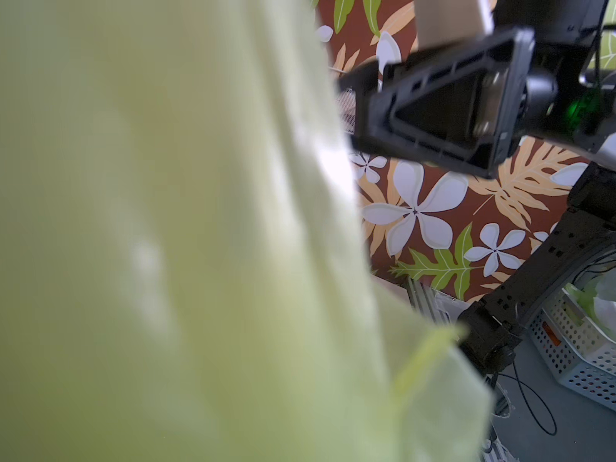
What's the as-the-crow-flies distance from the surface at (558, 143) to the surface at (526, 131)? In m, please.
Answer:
Looks like 0.041 metres.
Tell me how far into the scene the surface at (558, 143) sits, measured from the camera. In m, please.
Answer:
Depth: 0.215 metres.
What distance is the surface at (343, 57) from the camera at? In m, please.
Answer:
Maybe 0.597 metres.
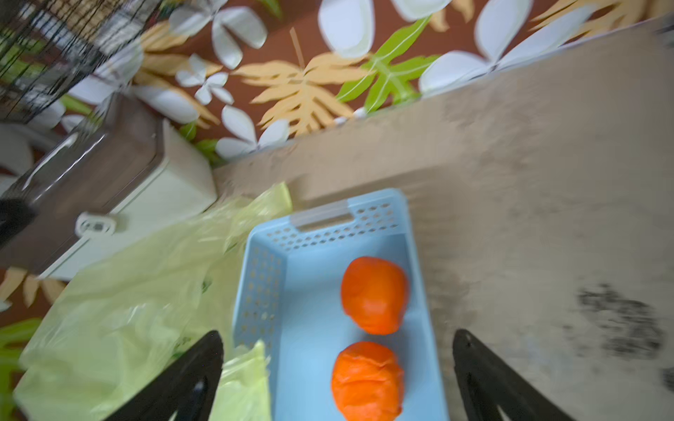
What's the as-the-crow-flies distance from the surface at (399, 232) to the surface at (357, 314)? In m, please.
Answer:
Looks like 0.124 metres.
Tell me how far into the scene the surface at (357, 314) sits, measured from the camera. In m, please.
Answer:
Depth: 0.236 metres.
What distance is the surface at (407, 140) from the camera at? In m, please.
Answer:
Maybe 0.388 metres.
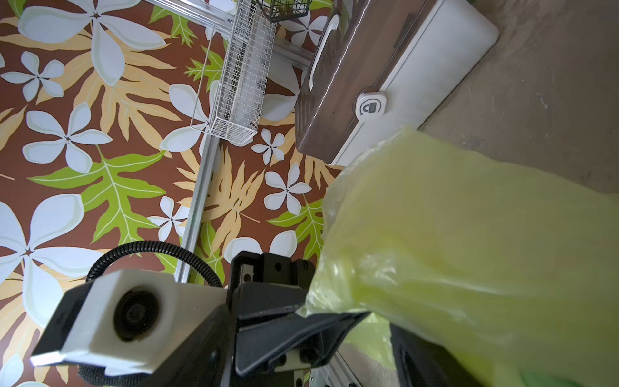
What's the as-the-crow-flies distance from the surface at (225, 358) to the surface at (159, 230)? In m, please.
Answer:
Looks like 0.549 metres.
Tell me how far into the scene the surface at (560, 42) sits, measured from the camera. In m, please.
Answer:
Depth: 0.259 metres.
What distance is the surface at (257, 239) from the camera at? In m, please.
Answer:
Maybe 0.614 metres.
